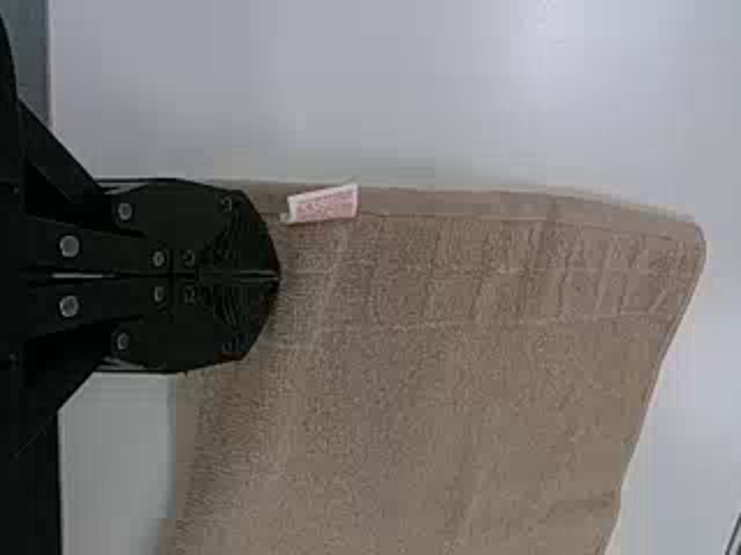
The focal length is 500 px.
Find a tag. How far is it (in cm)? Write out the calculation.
Location: (323, 204)
Edges: (287, 207), (358, 200)
Span in pixels = sqrt((358 - 287)**2 + (207 - 200)**2) = 71 px
Physical span ~ 2.8 cm
Depth = focal length * physical span / span in pixels = 500 * 2.8 / 71 = 19.7 cm
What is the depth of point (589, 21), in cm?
24.1
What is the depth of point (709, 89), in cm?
30.0
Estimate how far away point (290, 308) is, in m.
0.20
